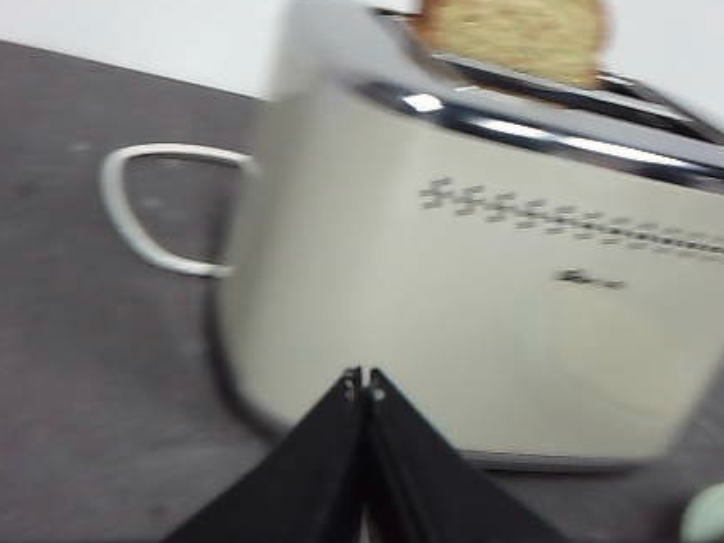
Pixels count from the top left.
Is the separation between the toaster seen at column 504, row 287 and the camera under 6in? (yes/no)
No
